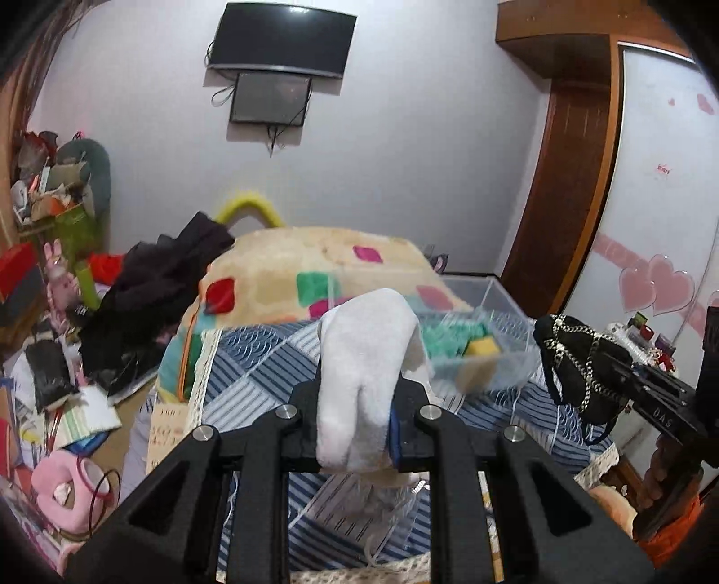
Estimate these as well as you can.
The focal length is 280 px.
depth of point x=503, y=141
approximately 170.4 cm

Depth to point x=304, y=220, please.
approximately 158.3 cm

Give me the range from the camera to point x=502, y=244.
approximately 225.1 cm

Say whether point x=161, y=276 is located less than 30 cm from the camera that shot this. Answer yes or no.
no

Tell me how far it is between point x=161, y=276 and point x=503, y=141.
approximately 226.9 cm

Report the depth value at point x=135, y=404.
approximately 40.9 cm

